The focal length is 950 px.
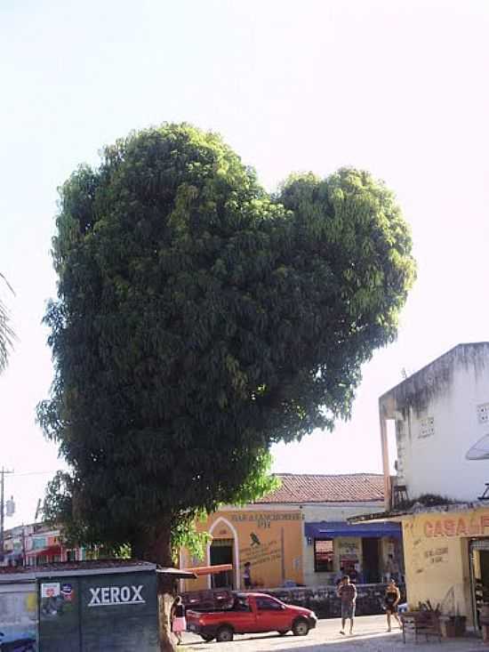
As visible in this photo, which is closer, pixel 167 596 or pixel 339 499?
pixel 167 596

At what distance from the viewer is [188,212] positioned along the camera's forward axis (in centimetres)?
1847

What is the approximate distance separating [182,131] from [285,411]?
6224 millimetres

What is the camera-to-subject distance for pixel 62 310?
19.4m

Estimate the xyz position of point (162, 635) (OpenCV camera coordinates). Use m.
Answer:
(-1.62, 6.10, 18.69)

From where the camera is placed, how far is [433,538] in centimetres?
2478

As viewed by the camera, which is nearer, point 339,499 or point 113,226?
point 113,226

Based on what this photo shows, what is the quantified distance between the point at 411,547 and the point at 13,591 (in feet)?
48.3

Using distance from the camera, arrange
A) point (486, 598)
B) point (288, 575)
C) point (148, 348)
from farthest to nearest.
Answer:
point (288, 575), point (486, 598), point (148, 348)

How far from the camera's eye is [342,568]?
41875mm

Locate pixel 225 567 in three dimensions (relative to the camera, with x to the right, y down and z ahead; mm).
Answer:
(-529, 6697, 26266)

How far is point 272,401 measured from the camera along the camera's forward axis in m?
19.0

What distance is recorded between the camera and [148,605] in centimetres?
1428

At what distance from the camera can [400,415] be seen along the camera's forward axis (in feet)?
87.1

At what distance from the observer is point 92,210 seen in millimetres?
20062

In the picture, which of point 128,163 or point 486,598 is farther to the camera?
point 486,598

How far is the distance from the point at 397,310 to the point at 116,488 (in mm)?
6665

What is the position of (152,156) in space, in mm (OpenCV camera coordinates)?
(-1895, -3497, 19531)

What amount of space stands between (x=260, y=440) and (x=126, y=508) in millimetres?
2840

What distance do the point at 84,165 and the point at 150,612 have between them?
10.3 metres

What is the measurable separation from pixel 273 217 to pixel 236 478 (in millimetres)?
5269

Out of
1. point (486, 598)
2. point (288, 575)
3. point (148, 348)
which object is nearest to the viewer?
point (148, 348)

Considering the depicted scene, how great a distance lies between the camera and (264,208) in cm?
1894
